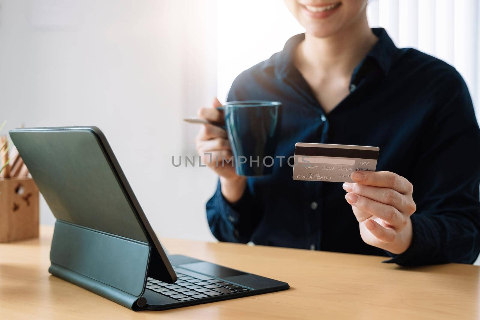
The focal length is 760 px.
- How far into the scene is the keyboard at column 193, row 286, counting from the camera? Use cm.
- The keyboard at column 193, row 286 sits about 80.0 cm away.
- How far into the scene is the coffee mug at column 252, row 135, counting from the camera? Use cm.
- The coffee mug at column 252, row 135 sits about 91.4 cm away.
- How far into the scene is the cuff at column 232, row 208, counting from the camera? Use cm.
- The cuff at column 232, row 208 sits about 120.3 cm away.
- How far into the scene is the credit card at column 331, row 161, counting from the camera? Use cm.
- The credit card at column 331, row 161 sits about 73.9 cm away.
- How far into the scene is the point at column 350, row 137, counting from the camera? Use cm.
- The point at column 350, row 137 sits about 118.6 cm away.
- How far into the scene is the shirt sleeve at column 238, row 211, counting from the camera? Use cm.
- The shirt sleeve at column 238, row 211 sits about 121.0 cm away.
